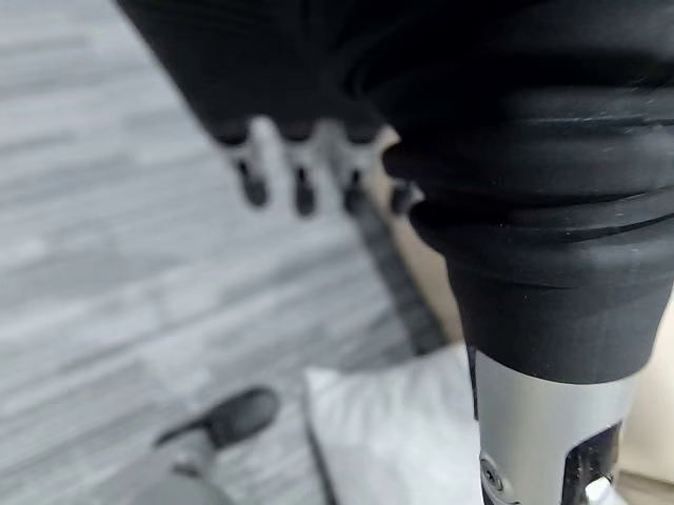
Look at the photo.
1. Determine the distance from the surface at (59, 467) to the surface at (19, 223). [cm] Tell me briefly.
approx 36.7 cm
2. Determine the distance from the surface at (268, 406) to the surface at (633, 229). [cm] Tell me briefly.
approx 54.5 cm
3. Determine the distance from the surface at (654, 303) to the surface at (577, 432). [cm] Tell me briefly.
approx 4.0 cm
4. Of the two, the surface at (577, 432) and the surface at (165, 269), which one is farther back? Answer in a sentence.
The surface at (165, 269) is more distant.
